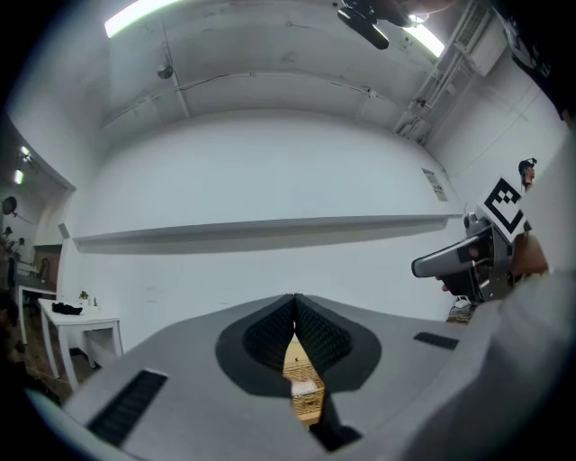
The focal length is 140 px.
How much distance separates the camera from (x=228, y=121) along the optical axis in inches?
48.23

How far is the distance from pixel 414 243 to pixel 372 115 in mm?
1810

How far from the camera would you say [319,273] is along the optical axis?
0.906m

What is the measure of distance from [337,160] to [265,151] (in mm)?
647

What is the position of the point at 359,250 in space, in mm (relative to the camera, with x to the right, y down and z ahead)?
(549, 172, 997)

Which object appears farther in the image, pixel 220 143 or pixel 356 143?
pixel 356 143

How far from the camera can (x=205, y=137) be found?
109.6 cm

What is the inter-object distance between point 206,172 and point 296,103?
4.633 ft

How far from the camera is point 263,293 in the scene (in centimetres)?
81.9

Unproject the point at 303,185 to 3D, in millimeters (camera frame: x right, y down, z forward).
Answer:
(100, -321, 959)

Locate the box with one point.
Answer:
(304, 398)

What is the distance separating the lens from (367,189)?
1023mm

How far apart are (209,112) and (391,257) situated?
2603 millimetres

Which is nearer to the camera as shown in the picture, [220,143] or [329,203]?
[329,203]

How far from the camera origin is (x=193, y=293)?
76.0 centimetres

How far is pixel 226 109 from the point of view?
1.288 m

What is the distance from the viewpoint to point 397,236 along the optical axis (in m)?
1.087

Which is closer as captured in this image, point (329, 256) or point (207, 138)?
point (329, 256)
